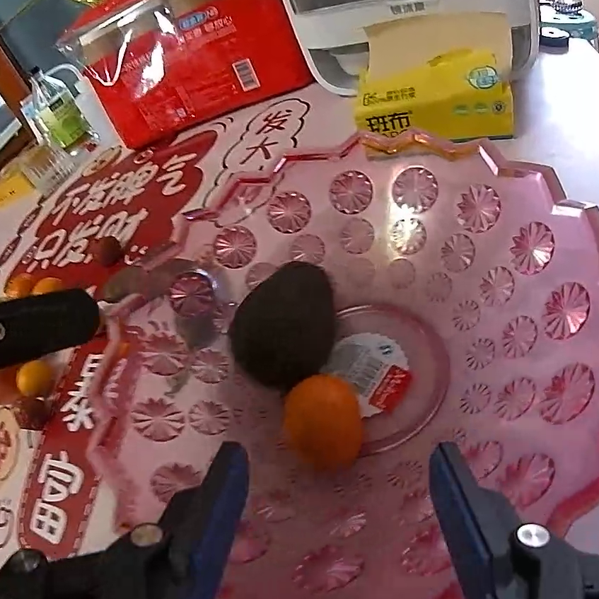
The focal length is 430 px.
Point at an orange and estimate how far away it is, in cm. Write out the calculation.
Location: (322, 425)
Endpoints: (322, 374), (322, 469)
Size in the image = 469 − 374 = 95 px
Physical size ≈ 4.5 cm
Depth = focal length × physical size ÷ size in the image = 430 × 4.5 ÷ 95 = 20.4 cm
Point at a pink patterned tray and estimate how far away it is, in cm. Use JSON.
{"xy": [456, 252], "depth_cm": 24.6}
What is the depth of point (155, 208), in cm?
42.3
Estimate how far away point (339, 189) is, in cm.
27.2
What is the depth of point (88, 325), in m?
0.123
